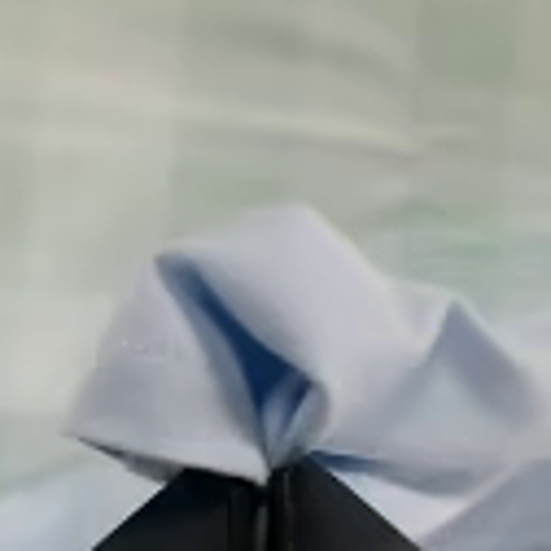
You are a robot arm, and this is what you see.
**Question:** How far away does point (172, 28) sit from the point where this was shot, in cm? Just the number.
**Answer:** 30.8

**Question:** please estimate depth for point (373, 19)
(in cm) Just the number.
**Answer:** 33.8

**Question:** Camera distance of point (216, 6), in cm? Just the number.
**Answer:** 31.5

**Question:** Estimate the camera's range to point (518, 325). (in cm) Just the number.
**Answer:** 35.8

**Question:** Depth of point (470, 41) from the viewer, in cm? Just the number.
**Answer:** 35.4

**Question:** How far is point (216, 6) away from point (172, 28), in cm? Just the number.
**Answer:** 1.6

